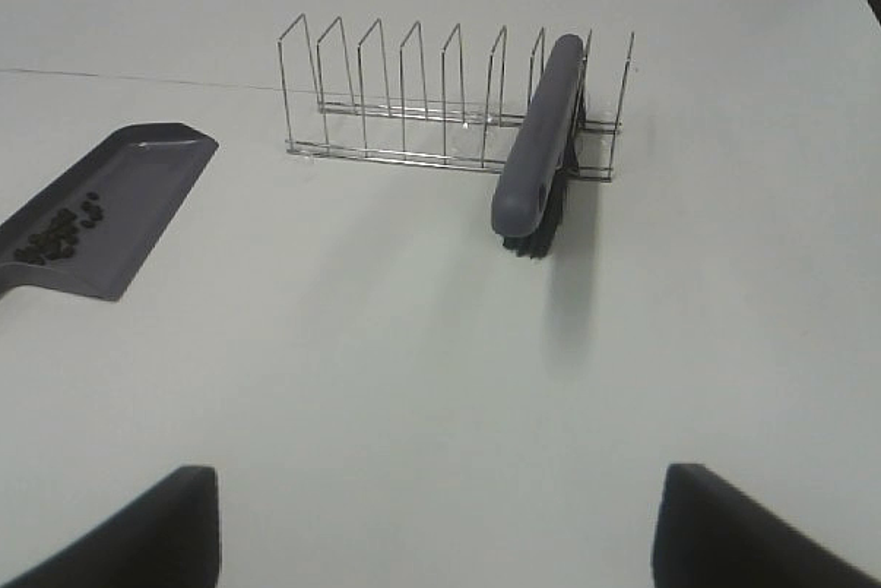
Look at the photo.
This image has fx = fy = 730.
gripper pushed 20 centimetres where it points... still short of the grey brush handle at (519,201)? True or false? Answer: True.
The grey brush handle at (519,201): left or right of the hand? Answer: Right.
